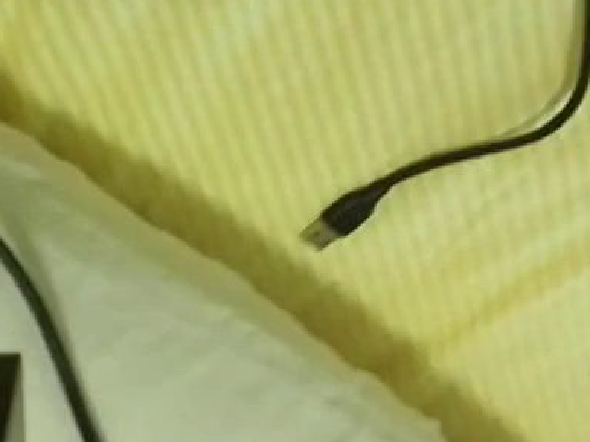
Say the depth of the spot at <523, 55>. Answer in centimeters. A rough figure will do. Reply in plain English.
From where the picture was taken, the spot at <523, 55> is about 42 cm away.
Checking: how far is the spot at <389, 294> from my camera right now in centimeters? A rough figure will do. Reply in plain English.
The distance between the lens and the spot at <389, 294> is 46 cm.
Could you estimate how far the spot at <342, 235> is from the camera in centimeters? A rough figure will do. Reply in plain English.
From the viewpoint of this photo, the spot at <342, 235> is 44 cm away.
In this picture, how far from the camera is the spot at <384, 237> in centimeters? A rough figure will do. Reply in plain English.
Relative to the camera, the spot at <384, 237> sits at a depth of 45 cm.
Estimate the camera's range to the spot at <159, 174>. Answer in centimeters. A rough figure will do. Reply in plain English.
The distance from the camera to the spot at <159, 174> is 41 cm.
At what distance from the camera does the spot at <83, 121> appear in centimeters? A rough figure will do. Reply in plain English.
The spot at <83, 121> lies at roughly 40 cm from the camera.
